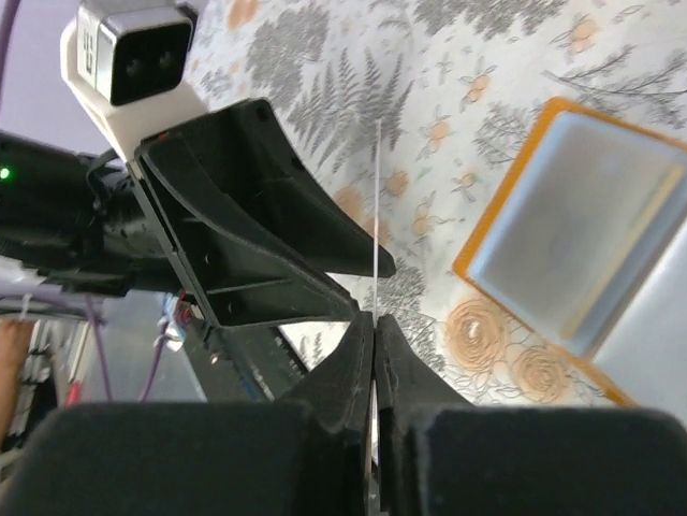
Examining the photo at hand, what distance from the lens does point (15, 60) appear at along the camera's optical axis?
2.024 feet

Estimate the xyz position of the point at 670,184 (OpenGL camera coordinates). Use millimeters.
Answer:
(129, 29, -173)

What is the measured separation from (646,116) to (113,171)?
0.959 feet

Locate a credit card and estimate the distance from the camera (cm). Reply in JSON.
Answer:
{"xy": [376, 215], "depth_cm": 31.4}

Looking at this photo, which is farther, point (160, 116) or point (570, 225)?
point (160, 116)

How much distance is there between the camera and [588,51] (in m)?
0.219

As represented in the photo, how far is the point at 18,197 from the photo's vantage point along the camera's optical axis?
0.818 ft

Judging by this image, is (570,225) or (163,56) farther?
(163,56)

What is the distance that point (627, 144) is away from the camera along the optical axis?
7.34 inches

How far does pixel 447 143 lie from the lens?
0.923ft

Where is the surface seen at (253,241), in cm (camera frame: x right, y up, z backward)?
(-4.1, 0.8, -21.7)

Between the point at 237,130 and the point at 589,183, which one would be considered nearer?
the point at 589,183

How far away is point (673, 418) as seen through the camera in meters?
0.031

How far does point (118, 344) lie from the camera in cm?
73.0

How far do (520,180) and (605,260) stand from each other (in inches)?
2.40

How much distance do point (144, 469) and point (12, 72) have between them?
75.9cm

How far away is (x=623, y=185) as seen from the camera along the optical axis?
0.607 ft
